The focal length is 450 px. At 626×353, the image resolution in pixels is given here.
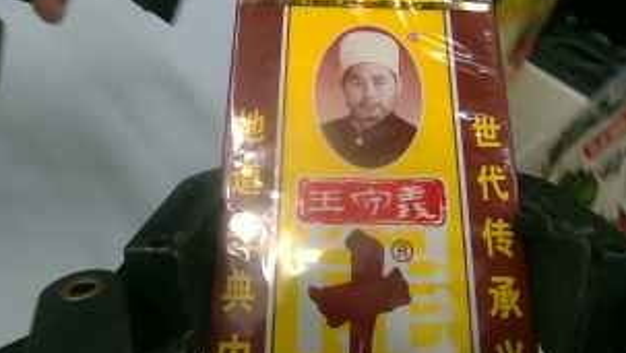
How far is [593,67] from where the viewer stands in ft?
5.863

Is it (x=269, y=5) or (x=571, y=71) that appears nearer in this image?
(x=269, y=5)

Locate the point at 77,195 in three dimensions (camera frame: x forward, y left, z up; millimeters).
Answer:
(279, 146, -12)

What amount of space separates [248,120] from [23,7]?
1.398 ft

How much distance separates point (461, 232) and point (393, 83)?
30 mm

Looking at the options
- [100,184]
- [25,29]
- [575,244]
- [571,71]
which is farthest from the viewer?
[571,71]

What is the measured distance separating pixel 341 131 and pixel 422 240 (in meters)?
0.024

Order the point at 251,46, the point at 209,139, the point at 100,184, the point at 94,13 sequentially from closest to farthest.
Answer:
the point at 251,46, the point at 100,184, the point at 209,139, the point at 94,13

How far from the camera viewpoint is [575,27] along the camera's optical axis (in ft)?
6.537

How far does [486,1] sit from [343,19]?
0.029 meters

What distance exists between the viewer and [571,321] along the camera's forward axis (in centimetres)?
6.5

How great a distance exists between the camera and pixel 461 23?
0.088m

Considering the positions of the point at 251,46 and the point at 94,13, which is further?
the point at 94,13

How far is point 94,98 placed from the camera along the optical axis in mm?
340

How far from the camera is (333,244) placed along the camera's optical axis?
0.075 meters

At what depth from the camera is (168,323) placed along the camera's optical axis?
0.066 metres

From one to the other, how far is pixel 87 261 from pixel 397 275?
229mm

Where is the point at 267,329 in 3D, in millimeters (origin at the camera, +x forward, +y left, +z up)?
(72, 7, -24)

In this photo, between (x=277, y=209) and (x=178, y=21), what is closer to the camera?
(x=277, y=209)

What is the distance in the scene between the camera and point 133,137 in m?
0.319

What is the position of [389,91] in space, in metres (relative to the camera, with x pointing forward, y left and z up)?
(0.083, -0.014, 0.016)

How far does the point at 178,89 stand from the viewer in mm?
361

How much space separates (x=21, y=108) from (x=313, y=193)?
1.062 feet
